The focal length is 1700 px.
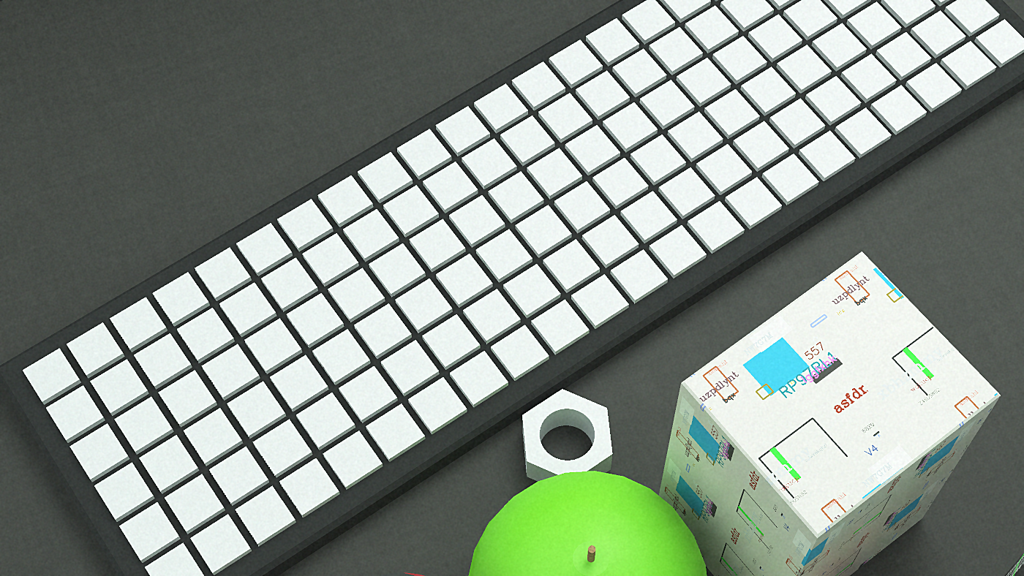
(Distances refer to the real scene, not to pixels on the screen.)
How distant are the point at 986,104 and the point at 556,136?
179 mm

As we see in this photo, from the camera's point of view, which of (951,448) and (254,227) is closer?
(951,448)

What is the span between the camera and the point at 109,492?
0.627m

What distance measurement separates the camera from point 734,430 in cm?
52.5

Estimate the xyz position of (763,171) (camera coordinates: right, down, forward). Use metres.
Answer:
(0.102, -0.047, 0.688)

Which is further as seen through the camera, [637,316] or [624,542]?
[637,316]

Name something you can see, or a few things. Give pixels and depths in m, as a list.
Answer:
- box (821, 431): 0.524 m

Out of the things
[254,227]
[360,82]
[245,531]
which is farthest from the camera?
[360,82]

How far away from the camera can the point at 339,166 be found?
2.273ft

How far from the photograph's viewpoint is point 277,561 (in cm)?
61.9

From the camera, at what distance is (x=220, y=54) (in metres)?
0.733

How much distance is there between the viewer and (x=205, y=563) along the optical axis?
61.8 centimetres

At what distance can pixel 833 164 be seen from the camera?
0.686m

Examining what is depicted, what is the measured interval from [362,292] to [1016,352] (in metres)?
0.257

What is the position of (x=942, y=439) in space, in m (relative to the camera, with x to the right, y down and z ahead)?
(0.132, 0.047, 0.523)

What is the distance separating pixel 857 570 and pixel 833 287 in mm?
135

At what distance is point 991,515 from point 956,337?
74 mm

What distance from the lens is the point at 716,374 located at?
53.3 centimetres
